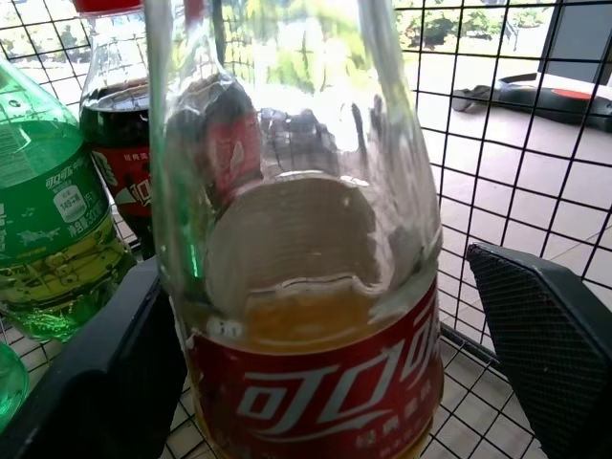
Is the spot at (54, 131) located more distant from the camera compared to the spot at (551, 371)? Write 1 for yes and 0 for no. 1
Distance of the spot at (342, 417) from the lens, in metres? 0.061 meters
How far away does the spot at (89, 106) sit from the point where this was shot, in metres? 0.146 meters
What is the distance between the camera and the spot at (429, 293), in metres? 0.067 meters
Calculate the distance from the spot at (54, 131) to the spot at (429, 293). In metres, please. 0.147 meters
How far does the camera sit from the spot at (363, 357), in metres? 0.060 meters
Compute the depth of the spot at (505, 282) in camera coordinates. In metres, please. 0.082 meters
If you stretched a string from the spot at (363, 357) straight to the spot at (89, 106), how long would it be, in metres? 0.145 meters
